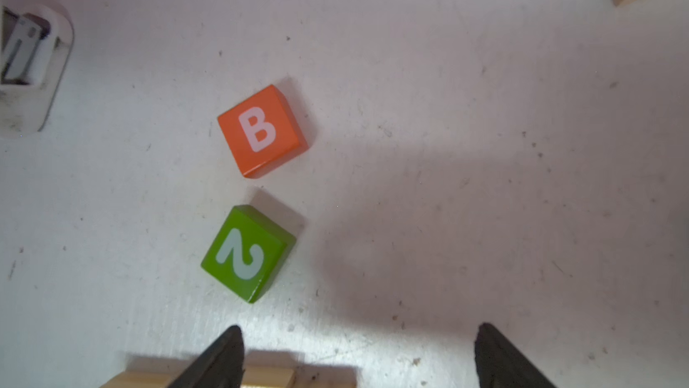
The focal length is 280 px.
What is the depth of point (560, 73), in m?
0.136
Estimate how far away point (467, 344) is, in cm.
13.3
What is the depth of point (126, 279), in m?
0.146
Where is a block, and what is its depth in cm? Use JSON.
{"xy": [261, 130], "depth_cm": 13.1}
